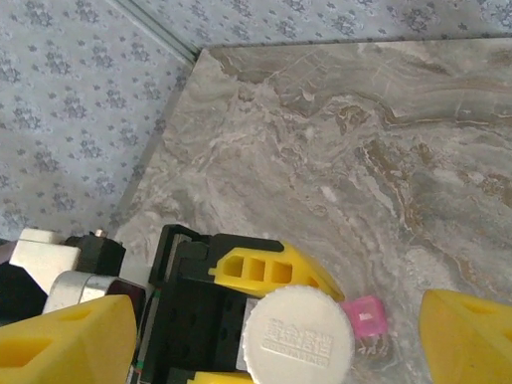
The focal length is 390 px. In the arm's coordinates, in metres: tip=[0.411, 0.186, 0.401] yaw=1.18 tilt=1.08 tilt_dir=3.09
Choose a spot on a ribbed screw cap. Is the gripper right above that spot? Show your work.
Ribbed screw cap: pixel (298, 328)
Spot straight below the gripper: (489, 369)
Error right in the picture ≈ -0.023 m
Error up in the picture ≈ 0.003 m
Picture right, in the arm's axes = (cos(yaw), sin(yaw)) = (cos(1.18), sin(1.18)) = (0.381, 0.925)
Picture up, in the arm's axes = (-sin(yaw), cos(yaw)) = (-0.925, 0.381)
Move = error right × picture right + error up × picture up = -0.023 × (0.381, 0.925) + 0.003 × (-0.925, 0.381) = (-0.012, -0.020) m
Target = tip + move = (0.411, 0.186) + (-0.012, -0.020) = (0.399, 0.166) m
Length of the move = √((-0.012)² + (-0.020)²) = 0.023 m
Lined up (within 0.02 m)? 0.023 ≥ 0.02, so no
